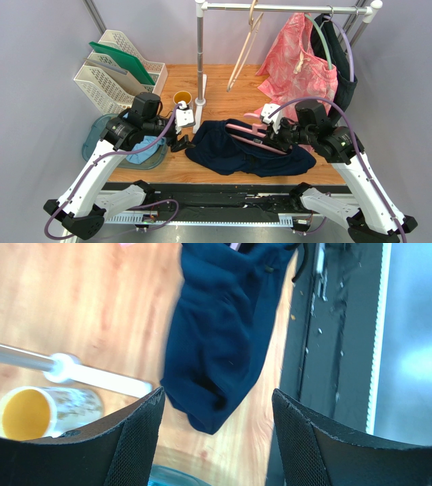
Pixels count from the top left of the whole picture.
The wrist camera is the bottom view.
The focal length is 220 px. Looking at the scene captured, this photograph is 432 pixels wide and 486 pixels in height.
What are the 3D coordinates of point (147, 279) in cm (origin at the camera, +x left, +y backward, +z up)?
(14.0, -45.5, 17.4)

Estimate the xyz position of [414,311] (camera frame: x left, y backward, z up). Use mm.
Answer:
(-356, -390, 95)

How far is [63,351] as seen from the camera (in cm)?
45.4

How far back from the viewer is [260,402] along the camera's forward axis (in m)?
0.40

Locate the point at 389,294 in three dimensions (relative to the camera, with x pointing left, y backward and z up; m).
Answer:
(-0.318, -0.397, 0.128)

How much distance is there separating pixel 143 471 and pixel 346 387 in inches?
15.08

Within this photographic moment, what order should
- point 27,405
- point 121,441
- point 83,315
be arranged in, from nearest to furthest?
point 121,441 < point 27,405 < point 83,315

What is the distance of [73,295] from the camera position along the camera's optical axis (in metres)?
0.47

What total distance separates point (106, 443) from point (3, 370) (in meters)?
0.56

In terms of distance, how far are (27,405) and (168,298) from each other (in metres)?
0.30

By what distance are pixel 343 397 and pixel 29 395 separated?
0.51m

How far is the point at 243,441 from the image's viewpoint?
396 mm

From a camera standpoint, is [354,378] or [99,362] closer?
[354,378]

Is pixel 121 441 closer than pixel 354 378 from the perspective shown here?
Yes

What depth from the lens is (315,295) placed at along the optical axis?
1.365 feet

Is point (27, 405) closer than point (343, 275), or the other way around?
point (27, 405)

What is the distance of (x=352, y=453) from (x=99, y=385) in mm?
441

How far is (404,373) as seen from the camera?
37.8 cm

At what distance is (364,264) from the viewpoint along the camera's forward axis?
16.06 inches

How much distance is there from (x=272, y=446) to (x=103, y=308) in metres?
0.43

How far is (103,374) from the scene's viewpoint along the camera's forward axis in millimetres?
418

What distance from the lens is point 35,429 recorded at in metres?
0.35

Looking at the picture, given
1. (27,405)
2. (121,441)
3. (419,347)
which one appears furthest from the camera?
(419,347)
